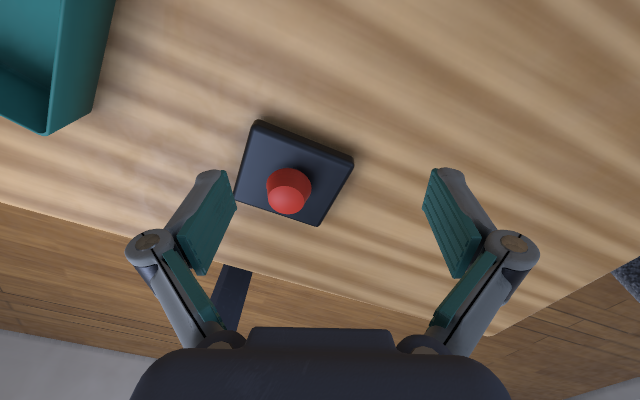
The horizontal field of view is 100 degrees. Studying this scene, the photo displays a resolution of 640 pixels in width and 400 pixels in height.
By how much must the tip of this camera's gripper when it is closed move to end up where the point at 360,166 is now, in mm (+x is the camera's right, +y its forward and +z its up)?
(41, 163, 31)

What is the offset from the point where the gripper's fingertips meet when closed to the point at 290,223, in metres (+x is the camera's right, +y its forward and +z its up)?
(-0.043, 0.221, -0.037)

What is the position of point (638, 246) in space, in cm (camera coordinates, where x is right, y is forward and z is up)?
(42.1, 35.9, -6.1)

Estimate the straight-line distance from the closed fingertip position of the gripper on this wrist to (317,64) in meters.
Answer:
0.150

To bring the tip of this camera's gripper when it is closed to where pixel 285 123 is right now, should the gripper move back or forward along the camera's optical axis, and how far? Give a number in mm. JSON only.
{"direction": "forward", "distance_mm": 135}

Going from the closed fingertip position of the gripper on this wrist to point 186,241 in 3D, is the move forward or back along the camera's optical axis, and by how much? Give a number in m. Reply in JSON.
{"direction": "back", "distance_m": 0.038}

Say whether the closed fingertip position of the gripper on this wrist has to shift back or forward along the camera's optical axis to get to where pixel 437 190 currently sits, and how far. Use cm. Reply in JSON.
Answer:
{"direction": "back", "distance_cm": 1.8}

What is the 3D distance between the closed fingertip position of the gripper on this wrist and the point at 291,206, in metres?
0.137

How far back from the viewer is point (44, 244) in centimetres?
150.3

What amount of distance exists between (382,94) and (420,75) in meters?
0.035

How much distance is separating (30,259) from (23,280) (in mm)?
294

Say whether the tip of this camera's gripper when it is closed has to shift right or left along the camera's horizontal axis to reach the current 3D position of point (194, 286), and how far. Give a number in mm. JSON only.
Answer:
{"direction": "left", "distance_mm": 41}

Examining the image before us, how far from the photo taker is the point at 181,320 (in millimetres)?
79

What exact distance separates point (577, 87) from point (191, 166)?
383 millimetres

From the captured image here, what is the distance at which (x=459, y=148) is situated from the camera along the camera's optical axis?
11.05 inches

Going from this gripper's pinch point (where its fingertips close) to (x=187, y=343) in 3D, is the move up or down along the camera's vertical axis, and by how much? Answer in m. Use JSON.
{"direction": "down", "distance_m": 0.046}

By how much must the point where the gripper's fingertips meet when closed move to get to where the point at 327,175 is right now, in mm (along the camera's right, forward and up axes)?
(4, 145, 20)

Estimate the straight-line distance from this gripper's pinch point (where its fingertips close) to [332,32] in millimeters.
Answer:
155

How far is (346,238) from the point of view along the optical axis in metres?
0.371

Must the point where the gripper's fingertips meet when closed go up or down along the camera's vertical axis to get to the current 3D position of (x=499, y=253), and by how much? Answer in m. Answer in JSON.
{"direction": "down", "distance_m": 0.023}
